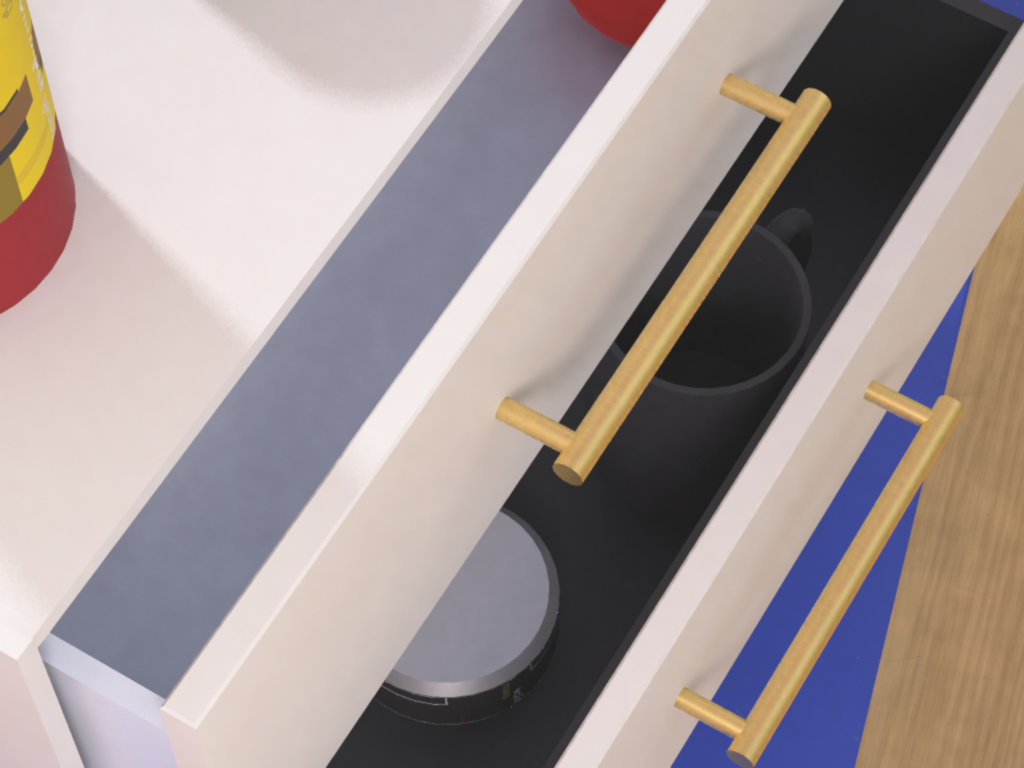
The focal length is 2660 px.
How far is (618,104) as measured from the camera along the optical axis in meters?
0.822

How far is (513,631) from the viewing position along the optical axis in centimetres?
100.0

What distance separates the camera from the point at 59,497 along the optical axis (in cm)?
74.4

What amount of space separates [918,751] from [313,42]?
4.210ft

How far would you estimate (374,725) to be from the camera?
101.9 cm

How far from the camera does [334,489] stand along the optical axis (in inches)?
29.76

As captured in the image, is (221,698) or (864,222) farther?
(864,222)

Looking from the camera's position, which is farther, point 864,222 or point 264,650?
point 864,222

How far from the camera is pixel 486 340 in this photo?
2.611 feet

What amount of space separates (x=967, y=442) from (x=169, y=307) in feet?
4.677

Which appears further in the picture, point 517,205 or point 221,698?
point 517,205

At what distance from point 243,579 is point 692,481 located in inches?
8.42

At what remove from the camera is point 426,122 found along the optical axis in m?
0.812

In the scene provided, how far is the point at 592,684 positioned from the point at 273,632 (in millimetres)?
304

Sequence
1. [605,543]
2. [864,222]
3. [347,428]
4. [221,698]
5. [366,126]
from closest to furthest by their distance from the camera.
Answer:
[221,698]
[366,126]
[347,428]
[605,543]
[864,222]

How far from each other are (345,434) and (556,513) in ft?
0.554

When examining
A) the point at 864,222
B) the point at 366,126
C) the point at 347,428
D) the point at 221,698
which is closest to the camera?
the point at 221,698

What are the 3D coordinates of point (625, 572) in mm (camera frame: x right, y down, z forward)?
(45, 74, 1050)

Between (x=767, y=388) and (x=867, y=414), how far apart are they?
0.078 meters

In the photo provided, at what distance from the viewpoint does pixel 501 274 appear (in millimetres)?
791

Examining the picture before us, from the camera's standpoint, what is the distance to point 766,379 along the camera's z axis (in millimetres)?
973

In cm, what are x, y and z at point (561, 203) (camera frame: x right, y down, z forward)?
(1.5, -5.4, 80.4)

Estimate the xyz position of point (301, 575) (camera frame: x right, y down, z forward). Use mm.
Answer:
(-59, 53, 743)
